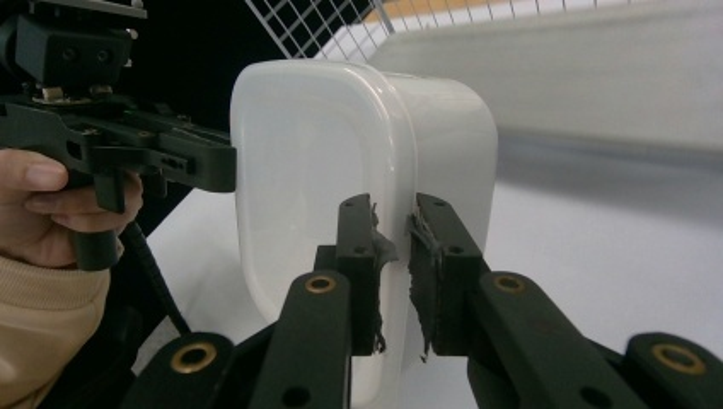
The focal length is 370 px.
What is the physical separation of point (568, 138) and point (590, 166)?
2.5 cm

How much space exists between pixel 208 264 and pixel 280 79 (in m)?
0.324

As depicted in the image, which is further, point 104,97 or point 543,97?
point 543,97

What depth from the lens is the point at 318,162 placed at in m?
0.147

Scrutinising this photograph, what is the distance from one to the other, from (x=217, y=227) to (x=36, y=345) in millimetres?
207

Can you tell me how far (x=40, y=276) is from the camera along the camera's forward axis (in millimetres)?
260

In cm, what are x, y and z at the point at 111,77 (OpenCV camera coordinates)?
(-16.1, -8.2, 23.8)

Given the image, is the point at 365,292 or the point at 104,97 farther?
the point at 104,97

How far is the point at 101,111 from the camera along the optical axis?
8.71 inches

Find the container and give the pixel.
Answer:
(316, 154)

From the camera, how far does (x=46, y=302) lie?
0.885ft

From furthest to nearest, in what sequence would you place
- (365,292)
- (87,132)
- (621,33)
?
1. (621,33)
2. (87,132)
3. (365,292)

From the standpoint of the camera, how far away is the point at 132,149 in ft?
0.627

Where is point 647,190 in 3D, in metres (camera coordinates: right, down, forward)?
(0.177, -0.009, 0.227)

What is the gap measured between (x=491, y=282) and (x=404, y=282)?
0.040 m

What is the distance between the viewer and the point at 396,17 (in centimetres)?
55.8

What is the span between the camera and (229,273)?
39.0cm

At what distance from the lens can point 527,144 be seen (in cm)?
29.4
